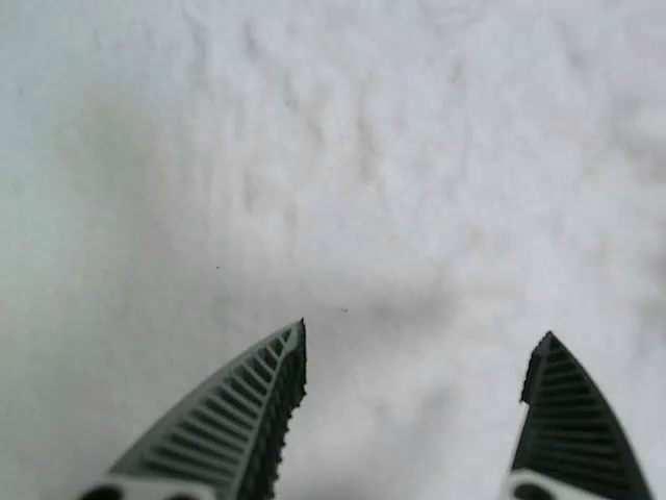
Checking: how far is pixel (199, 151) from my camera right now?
Around 17.5 centimetres.
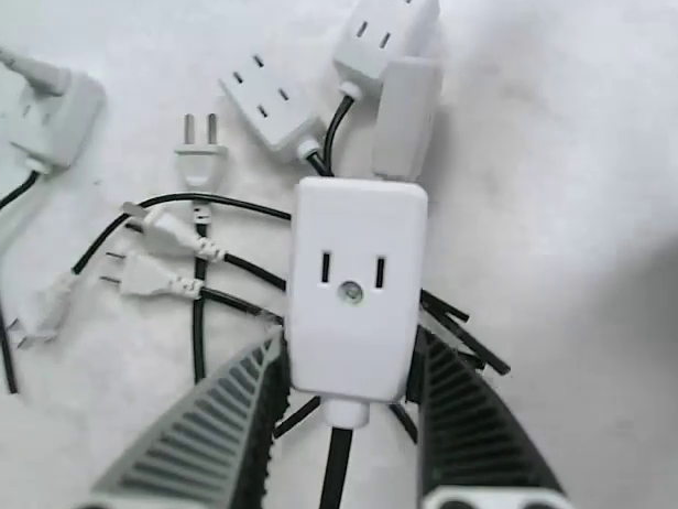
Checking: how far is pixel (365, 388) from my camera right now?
Around 11.5 centimetres.
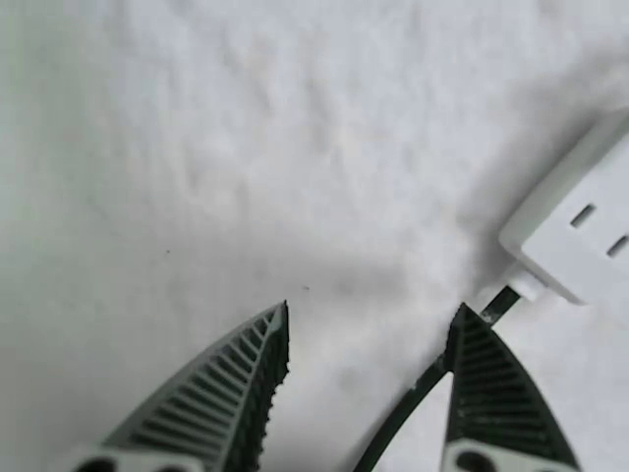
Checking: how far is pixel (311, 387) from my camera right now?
Around 15.2 centimetres.
